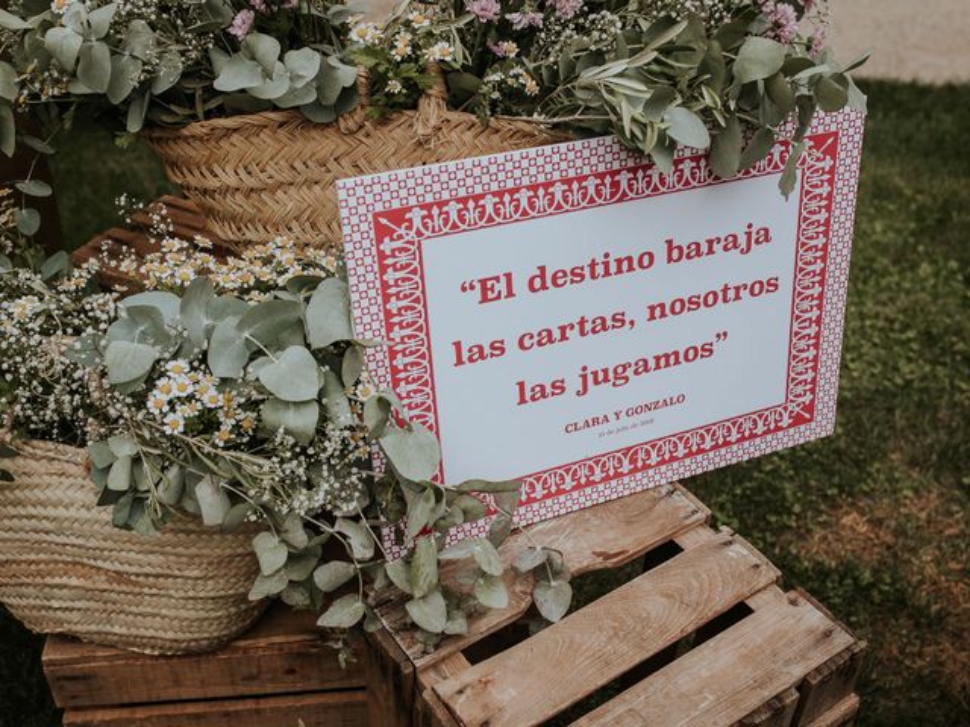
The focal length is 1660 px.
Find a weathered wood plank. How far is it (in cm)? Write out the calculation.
Pixel: (579, 552)
Endpoints: (400, 642), (691, 497)
Apparent span = √((691 − 400)² + (642 − 497)²) = 325 px
Actual span ≈ 30.2 cm
Depth = focal length × actual span / apparent span = 1660 × 30.2 / 325 = 154.3 cm
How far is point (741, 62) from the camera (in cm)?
136.3
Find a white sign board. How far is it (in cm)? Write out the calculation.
Pixel: (608, 308)
Endpoints: (358, 321), (844, 299)
Apparent span = √((844 − 358)² + (321 − 299)²) = 486 px
Actual span ≈ 43.1 cm
Depth = focal length × actual span / apparent span = 1660 × 43.1 / 486 = 147.2 cm
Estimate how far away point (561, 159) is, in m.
1.387
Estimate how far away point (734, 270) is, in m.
1.512
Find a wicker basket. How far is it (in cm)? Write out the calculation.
Pixel: (311, 162)
Endpoints: (178, 184), (563, 135)
Apparent span = √((563 − 178)² + (184 − 135)²) = 388 px
Actual span ≈ 34.8 cm
Depth = focal length × actual span / apparent span = 1660 × 34.8 / 388 = 148.9 cm
